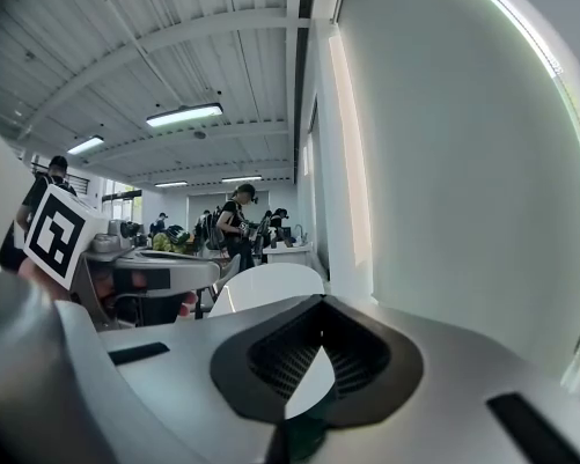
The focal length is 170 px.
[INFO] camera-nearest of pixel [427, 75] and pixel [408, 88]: pixel [427, 75]
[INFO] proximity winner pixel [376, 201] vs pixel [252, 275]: pixel [376, 201]
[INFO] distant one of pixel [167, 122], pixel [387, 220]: pixel [167, 122]
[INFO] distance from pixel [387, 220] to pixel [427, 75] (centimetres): 49.8
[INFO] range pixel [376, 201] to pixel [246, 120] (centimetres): 291.1
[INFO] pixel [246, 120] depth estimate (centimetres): 266.9
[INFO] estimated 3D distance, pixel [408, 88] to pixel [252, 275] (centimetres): 144.0
